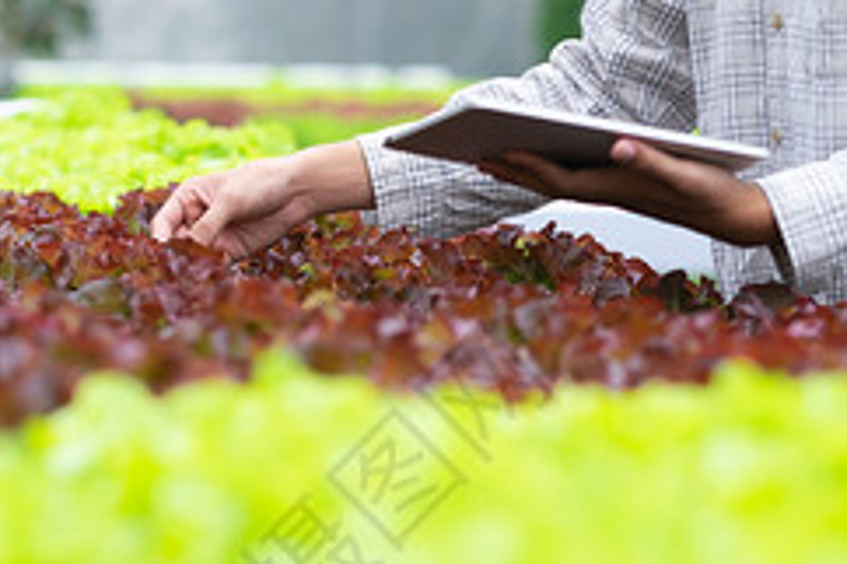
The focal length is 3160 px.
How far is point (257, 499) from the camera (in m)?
1.353
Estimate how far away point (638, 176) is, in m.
1.970
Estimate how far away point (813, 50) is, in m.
2.182
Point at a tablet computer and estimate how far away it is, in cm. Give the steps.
Location: (551, 138)
Edge pixels: (393, 134), (764, 152)
Apparent span = √((764 − 393)² + (152 − 134)²) = 371 px
Physical span ≈ 23.0 cm
Depth = focal length × physical span / apparent span = 3160 × 23.0 / 371 = 195.9 cm
